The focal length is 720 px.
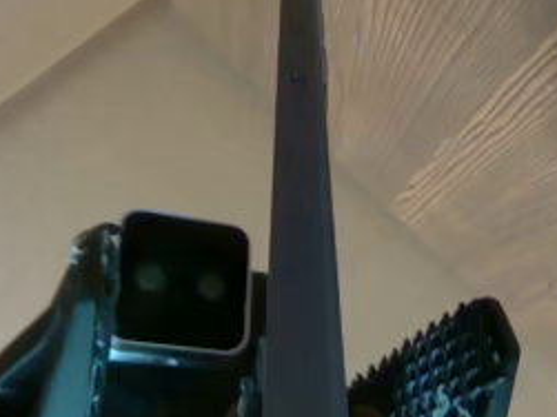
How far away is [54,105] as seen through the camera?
904mm

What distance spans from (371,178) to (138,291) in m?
0.644

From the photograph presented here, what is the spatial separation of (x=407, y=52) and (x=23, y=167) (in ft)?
1.744

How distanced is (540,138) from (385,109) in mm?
193

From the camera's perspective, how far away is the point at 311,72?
13.0 centimetres

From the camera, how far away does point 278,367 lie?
0.256 feet

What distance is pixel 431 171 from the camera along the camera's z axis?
2.290 ft

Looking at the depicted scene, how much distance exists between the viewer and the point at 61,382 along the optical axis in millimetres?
115

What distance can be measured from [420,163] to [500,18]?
26.9 cm

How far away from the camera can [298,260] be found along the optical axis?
9.0 centimetres

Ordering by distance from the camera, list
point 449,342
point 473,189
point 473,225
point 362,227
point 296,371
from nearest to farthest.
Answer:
point 296,371, point 449,342, point 473,189, point 473,225, point 362,227

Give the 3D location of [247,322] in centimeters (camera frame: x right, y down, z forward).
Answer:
(-0.9, 3.4, 21.6)

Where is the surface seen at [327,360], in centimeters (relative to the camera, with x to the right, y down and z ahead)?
(0.5, 1.6, 7.8)

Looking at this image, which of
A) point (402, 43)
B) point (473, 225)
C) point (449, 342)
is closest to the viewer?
point (449, 342)

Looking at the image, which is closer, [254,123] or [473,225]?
[473,225]

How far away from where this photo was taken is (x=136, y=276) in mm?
215

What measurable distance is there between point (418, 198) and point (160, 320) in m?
0.596

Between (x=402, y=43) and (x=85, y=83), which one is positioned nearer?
(x=402, y=43)

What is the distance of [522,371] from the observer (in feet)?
2.910

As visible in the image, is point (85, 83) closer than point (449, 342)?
No

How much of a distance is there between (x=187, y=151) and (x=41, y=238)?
20.3 cm

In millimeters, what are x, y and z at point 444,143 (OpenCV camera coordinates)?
(149, -59, 632)

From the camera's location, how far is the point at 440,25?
0.497 metres
